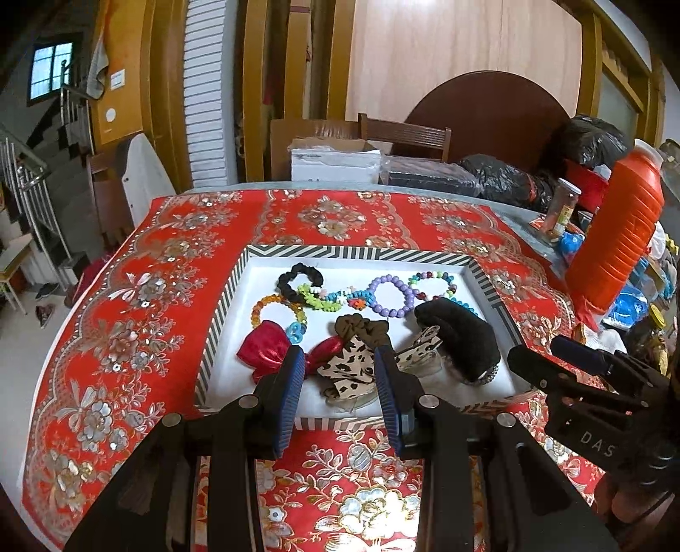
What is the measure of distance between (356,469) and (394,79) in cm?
129.6

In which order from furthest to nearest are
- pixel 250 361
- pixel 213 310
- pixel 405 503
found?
pixel 213 310 > pixel 250 361 > pixel 405 503

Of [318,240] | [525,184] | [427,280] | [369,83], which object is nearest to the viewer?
[427,280]

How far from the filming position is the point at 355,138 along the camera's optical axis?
91.5cm

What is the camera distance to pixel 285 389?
8.6 cm

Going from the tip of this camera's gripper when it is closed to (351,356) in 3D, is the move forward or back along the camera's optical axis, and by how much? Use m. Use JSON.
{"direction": "forward", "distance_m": 0.053}

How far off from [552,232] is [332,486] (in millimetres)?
714

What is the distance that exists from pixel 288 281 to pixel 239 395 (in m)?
0.15

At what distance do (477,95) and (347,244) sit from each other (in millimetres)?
1112

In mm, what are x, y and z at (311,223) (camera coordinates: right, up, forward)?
(-53, 112, 463)

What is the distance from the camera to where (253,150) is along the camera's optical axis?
971 millimetres

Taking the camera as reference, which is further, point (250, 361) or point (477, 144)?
point (477, 144)

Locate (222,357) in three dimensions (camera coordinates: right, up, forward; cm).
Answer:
(-11.8, -7.2, 23.6)

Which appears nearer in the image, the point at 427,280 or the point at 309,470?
the point at 309,470

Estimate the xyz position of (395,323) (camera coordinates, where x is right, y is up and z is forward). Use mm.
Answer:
(64, -44, 295)

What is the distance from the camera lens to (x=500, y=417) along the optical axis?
0.211 ft

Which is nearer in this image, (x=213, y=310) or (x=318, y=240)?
(x=213, y=310)

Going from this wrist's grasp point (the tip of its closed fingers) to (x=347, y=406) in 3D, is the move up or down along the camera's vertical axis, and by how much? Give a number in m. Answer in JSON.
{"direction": "down", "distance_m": 0.069}

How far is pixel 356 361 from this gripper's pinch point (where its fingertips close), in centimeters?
6.3

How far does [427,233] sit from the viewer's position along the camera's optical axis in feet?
1.54

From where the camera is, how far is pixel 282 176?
100.5 centimetres

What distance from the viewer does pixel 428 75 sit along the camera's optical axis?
845 mm

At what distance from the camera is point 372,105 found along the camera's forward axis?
3.176ft

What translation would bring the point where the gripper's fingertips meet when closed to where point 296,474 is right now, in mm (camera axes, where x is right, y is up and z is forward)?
(-35, -117, 36)

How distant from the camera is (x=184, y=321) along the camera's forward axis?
0.27 meters

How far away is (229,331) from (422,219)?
430 mm

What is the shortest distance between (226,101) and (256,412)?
4.020ft
